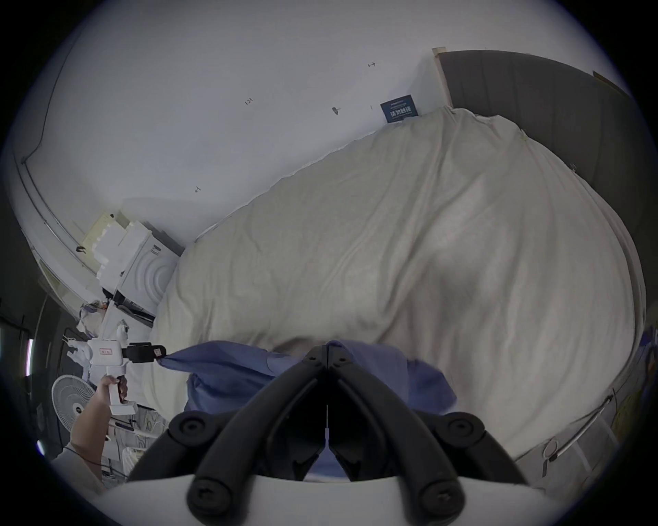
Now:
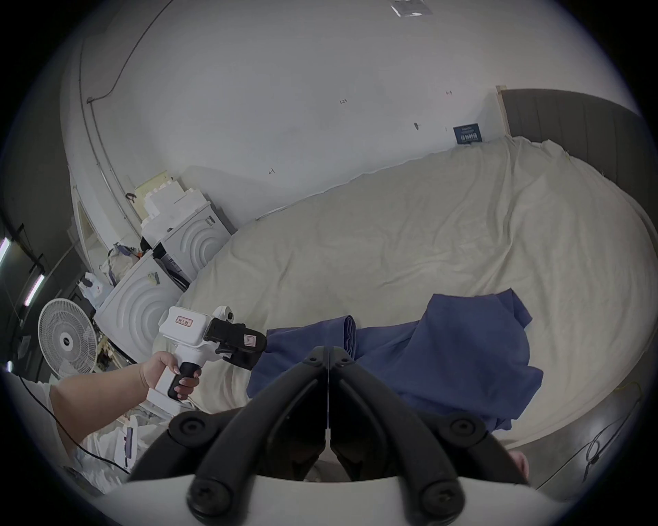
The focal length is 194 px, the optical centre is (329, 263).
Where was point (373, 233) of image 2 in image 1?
[268, 284]
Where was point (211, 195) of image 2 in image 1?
[152, 221]
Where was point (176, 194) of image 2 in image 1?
[118, 235]
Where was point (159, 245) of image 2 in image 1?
[117, 292]
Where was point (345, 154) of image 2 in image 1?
[264, 157]
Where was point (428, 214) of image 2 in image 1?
[318, 257]
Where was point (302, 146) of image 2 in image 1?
[219, 159]
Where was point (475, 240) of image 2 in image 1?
[356, 304]
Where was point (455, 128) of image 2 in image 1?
[383, 105]
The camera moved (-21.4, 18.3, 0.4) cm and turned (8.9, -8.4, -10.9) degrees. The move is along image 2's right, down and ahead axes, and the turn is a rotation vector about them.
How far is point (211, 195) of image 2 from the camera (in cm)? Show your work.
In image 1: (152, 221)
Lens distortion: too large to triangulate
Depth: about 143.6 cm
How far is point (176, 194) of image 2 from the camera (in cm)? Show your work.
In image 1: (118, 235)
Lens distortion: too large to triangulate
Depth: about 111.7 cm
